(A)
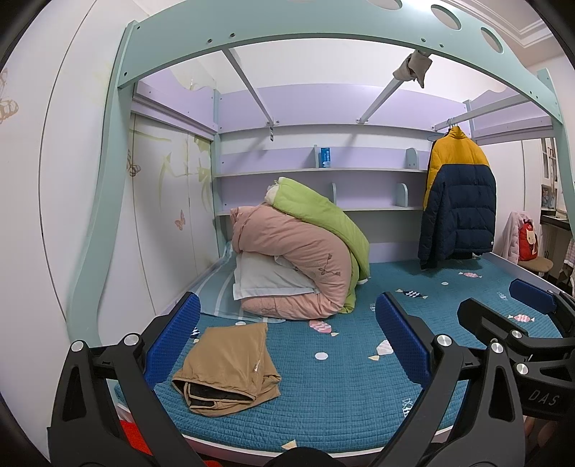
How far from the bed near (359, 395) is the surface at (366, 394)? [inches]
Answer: 0.8 inches
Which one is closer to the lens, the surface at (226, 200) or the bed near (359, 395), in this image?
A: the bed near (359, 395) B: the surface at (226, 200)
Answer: A: the bed near (359, 395)
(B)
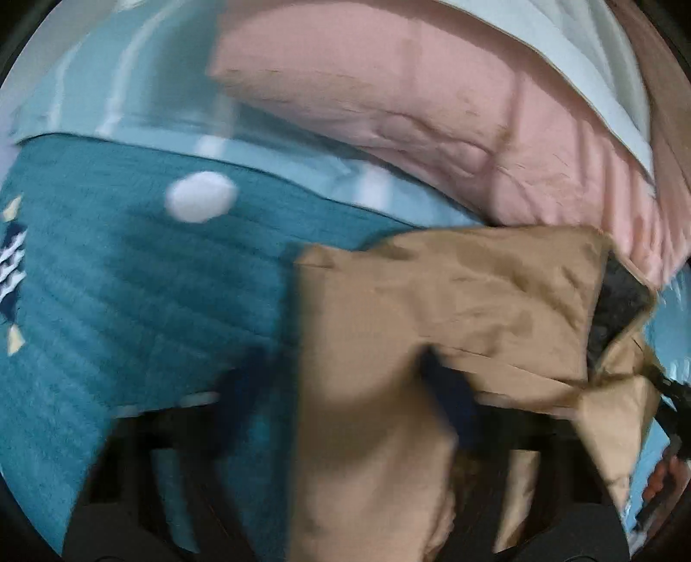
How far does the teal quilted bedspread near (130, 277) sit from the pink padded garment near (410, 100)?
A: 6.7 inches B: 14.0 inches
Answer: A: 6.7 inches
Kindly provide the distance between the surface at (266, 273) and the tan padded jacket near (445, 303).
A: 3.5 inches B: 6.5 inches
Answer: A: 3.5 inches
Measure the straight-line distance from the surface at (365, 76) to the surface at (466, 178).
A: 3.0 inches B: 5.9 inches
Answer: A: 3.0 inches
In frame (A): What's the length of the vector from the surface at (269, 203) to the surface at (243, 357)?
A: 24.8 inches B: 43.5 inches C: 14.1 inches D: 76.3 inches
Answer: A: 24.8 inches
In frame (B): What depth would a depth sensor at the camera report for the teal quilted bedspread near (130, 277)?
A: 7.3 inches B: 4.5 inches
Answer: B: 4.5 inches
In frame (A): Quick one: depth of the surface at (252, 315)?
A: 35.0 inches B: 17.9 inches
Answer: A: 35.0 inches
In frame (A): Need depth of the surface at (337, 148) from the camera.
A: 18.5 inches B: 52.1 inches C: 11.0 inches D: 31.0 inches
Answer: B: 52.1 inches
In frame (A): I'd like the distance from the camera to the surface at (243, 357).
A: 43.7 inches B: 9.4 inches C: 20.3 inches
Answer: C: 20.3 inches
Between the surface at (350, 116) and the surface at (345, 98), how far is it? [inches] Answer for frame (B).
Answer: 0.4 inches
